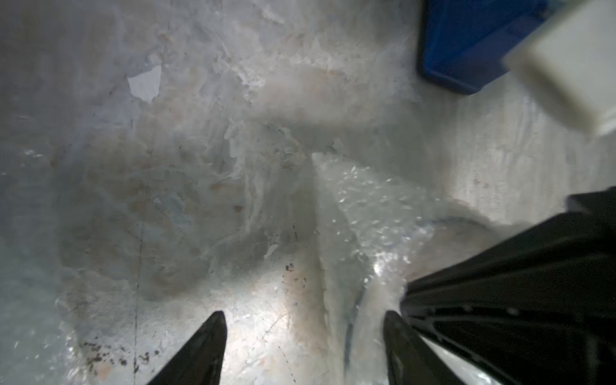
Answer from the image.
<question>Tell me the sideways distance I'd have to cover to line up with the blue box at (466, 43). Tell me briefly.</question>
<answer>For the blue box at (466, 43): 108 mm right.</answer>
<question>The blue box at (466, 43) is how far from the camera? Tell me briefly.</question>
<answer>The blue box at (466, 43) sits about 144 mm away.</answer>
